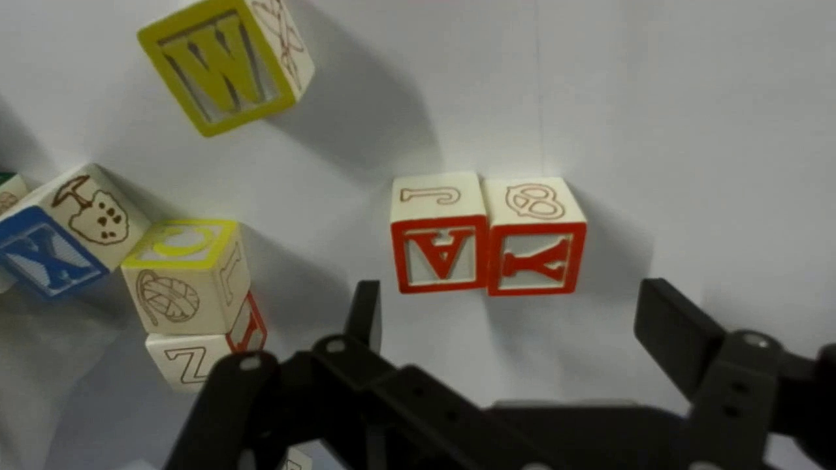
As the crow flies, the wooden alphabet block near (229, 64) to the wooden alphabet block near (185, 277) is seven centimetres.
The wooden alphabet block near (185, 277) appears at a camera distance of sixteen centimetres.
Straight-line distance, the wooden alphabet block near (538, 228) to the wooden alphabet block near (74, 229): fourteen centimetres.
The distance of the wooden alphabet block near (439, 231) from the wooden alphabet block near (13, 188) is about fifteen centimetres.
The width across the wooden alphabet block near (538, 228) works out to three centimetres.
